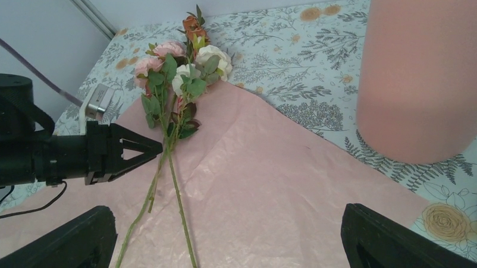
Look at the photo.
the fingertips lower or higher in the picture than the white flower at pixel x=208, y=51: Lower
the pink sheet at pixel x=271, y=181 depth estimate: 367 mm
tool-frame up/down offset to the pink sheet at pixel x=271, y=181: 156 mm down
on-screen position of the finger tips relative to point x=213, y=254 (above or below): Above
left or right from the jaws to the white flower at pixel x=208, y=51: Left
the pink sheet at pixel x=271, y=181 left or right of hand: Right
